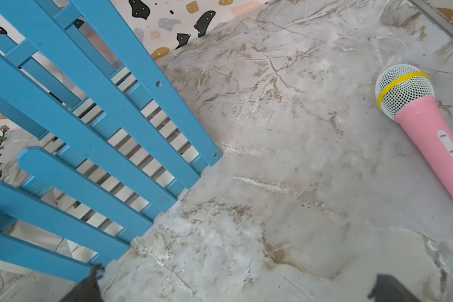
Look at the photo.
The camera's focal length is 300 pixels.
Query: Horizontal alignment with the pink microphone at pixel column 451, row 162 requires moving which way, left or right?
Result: Right.
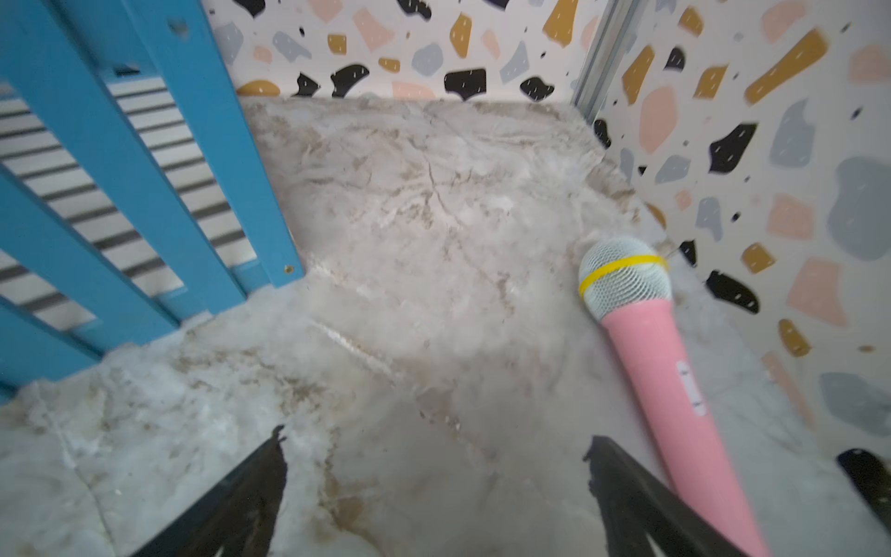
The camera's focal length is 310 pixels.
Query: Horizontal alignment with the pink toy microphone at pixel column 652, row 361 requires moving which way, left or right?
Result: Right.
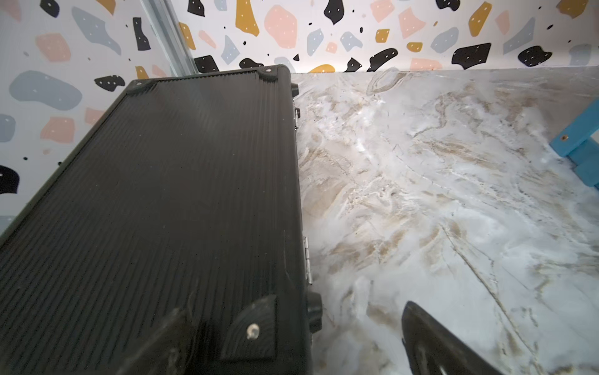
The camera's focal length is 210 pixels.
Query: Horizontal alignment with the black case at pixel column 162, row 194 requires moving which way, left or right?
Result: Left.
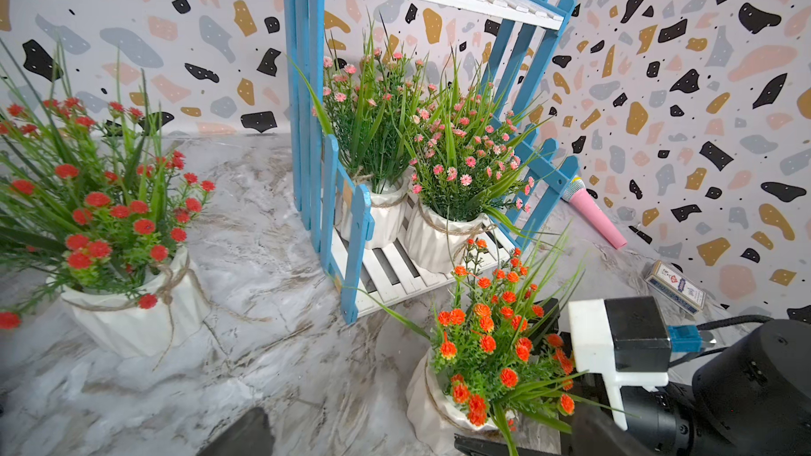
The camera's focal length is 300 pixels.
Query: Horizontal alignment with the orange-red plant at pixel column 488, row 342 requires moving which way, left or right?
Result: Right.
